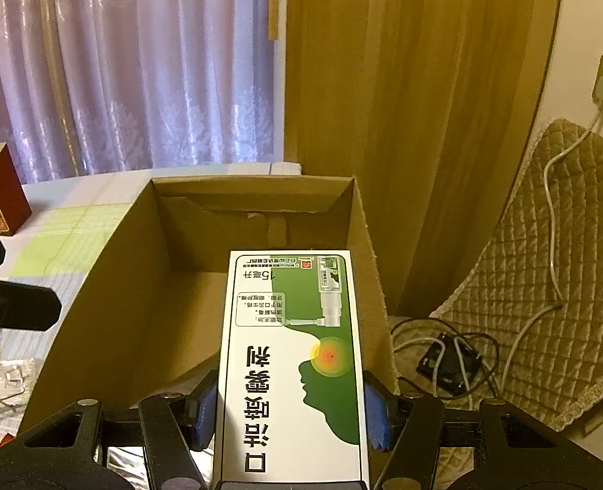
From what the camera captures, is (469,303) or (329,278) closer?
(329,278)

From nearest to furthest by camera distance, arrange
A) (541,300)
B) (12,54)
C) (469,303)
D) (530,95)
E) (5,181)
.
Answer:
(5,181) → (541,300) → (530,95) → (469,303) → (12,54)

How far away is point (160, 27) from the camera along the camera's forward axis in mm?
1179

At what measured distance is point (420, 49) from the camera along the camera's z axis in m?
0.558

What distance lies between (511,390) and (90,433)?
2.289 ft

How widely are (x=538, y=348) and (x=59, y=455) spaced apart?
0.654 meters

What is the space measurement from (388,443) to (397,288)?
0.853 meters

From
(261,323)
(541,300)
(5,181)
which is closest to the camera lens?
(261,323)

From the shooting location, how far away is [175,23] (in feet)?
3.851

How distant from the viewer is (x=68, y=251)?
468 millimetres

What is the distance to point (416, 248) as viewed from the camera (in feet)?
2.731

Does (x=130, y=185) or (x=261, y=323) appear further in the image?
(x=130, y=185)

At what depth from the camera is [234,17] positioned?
46.30 inches

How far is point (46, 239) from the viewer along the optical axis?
490 mm

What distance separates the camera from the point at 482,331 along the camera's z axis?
27.63 inches

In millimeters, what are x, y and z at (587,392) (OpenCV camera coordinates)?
(405, 190, 385)

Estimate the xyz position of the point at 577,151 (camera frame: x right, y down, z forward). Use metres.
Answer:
(0.440, -0.164, 0.475)

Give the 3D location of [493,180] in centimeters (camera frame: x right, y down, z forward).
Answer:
(40.9, -14.8, 73.0)

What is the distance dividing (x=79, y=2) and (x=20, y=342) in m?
1.356

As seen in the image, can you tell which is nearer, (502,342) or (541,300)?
(541,300)

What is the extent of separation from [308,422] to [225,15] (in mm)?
1414

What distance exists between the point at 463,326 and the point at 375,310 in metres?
0.608

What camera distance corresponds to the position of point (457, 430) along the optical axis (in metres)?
0.077
